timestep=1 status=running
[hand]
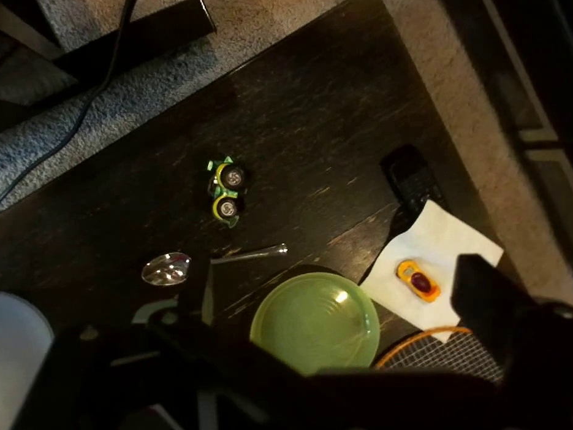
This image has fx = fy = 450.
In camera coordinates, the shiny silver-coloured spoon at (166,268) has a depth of 58.3 cm.
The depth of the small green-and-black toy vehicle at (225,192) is 54.9 cm.
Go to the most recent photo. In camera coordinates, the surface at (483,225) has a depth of 67.4 cm.
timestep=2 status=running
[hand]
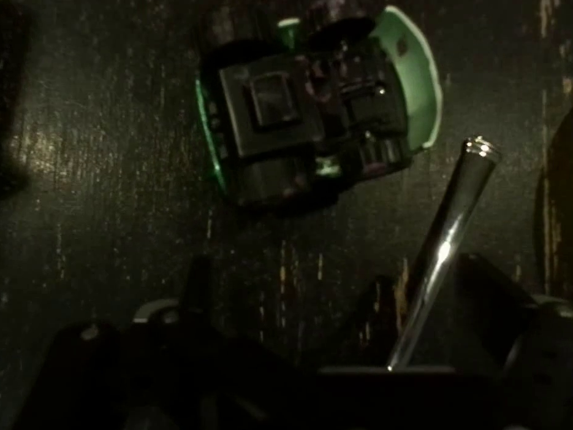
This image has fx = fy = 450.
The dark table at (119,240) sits 17.9 cm from the camera.
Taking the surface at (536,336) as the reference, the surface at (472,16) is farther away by 10.7 cm.
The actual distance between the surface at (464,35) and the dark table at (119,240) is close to 17.6 cm.
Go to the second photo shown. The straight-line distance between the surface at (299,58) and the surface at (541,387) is 11.8 cm.
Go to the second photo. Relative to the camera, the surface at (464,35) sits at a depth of 20.9 cm.
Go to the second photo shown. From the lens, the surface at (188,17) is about 19.2 cm away.
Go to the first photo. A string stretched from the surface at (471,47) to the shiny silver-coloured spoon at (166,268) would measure 86.0 cm.
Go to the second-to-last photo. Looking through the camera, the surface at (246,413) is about 8.4 cm away.
